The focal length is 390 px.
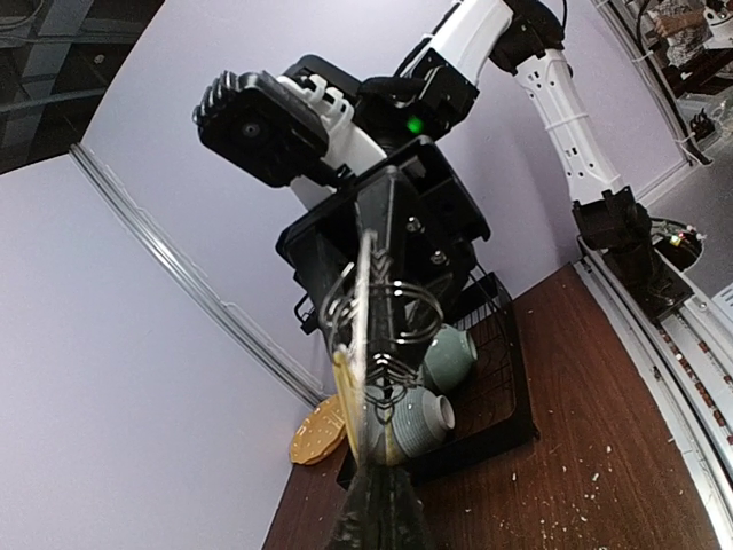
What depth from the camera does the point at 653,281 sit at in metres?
0.43

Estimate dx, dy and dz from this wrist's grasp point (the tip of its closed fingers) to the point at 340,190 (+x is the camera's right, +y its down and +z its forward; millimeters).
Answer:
(-19, -98, 88)

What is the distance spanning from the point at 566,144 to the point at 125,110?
87.9 cm

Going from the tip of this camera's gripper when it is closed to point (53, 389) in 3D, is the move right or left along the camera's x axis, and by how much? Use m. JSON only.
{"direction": "left", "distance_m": 0.551}

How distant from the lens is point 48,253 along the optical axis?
58.4cm

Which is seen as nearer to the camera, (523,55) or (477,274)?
(523,55)

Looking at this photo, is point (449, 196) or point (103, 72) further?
point (103, 72)

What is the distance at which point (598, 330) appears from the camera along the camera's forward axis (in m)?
0.47

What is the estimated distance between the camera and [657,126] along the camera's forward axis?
0.54 metres

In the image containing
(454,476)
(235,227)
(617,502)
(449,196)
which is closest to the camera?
(449,196)

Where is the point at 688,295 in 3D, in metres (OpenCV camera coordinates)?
(0.384, 0.011, 0.369)

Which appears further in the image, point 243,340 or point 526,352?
point 243,340

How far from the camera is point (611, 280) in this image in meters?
0.52

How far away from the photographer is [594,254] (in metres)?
0.59

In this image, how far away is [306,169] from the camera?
0.16m

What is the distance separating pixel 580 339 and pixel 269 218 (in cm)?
61.4

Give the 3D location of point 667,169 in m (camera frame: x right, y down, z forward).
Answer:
(0.546, -0.221, 0.563)

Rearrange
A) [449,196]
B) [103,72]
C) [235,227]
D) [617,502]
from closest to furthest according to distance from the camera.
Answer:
1. [449,196]
2. [617,502]
3. [235,227]
4. [103,72]

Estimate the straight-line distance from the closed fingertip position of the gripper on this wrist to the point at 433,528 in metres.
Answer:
0.41

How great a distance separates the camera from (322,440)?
0.76 metres

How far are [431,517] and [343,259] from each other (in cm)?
40.3

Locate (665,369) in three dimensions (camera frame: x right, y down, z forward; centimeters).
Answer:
(32.1, 9.2, 34.0)

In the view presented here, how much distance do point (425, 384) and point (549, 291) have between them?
0.885ft

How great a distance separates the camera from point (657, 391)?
0.33 meters

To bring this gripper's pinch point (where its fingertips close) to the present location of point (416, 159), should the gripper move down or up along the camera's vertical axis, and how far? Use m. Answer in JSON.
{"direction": "up", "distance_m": 0.111}

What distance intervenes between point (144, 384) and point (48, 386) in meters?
0.20

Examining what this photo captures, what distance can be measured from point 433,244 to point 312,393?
849 millimetres
